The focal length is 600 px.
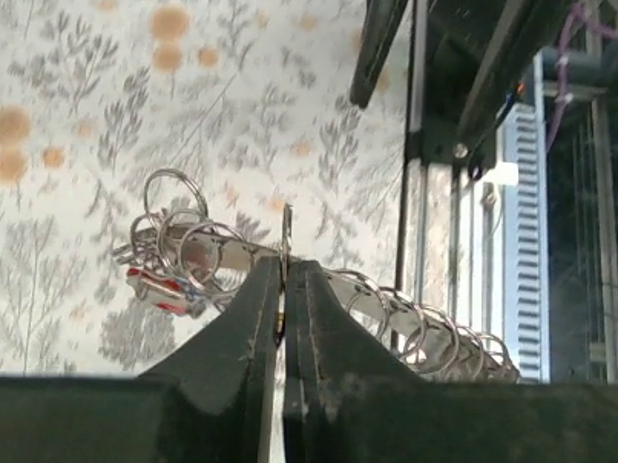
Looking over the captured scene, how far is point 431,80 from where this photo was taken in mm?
563

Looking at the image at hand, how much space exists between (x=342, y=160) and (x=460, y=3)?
6.71 inches

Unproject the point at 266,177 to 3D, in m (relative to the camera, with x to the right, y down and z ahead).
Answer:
(-0.039, -0.050, 0.541)

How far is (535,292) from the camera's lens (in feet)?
1.730

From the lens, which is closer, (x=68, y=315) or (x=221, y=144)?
(x=68, y=315)

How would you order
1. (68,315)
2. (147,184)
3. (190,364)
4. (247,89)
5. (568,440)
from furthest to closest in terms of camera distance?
(247,89) > (147,184) > (68,315) > (190,364) > (568,440)

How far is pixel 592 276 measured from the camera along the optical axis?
0.586 meters

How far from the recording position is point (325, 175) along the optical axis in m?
0.546

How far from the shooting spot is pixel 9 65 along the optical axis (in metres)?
0.554

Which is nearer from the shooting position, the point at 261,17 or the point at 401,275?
the point at 401,275

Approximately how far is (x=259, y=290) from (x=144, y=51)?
0.514 m

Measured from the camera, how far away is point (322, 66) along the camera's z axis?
22.79 inches

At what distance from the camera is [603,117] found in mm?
643

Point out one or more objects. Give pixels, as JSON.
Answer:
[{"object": "keyring", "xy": [414, 318]}]

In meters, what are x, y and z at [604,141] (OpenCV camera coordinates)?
(0.315, -0.096, 0.634)

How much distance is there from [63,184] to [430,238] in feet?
1.083

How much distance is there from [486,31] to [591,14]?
28.0cm

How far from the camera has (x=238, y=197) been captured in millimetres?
533
